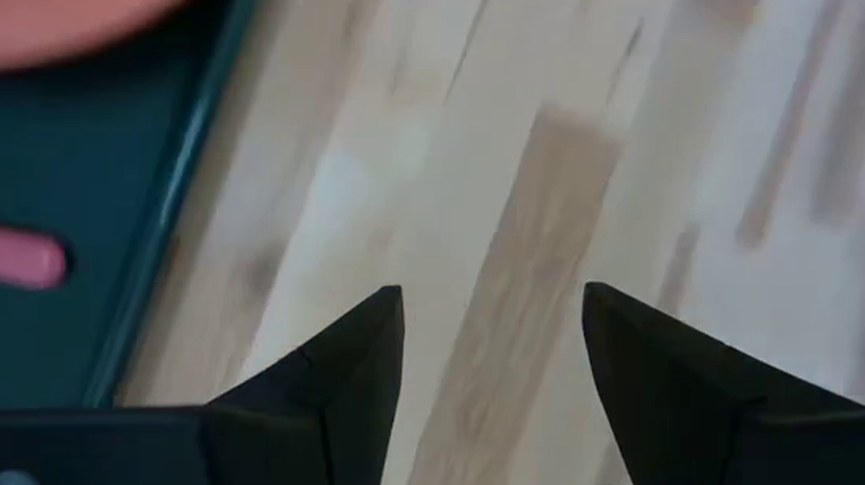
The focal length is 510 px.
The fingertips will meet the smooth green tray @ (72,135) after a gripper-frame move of 17 cm to the left, 1 cm up and 12 cm forward.
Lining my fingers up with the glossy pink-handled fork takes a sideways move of 19 cm to the left.
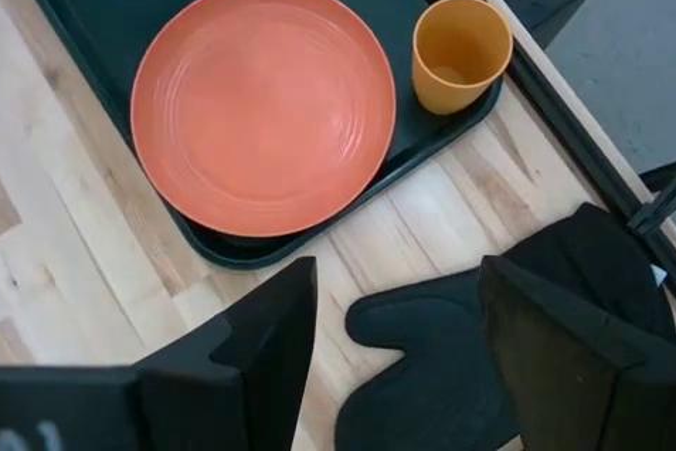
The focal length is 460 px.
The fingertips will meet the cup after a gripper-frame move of 8 cm to the right, 5 cm up and 34 cm forward.
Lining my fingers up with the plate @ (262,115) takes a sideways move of 10 cm to the left.
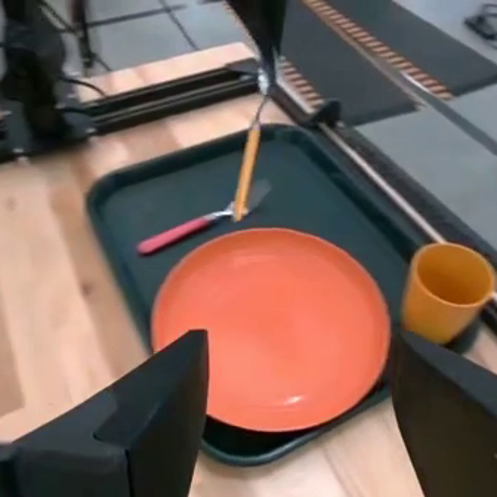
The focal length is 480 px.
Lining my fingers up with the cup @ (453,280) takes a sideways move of 20 cm to the right.
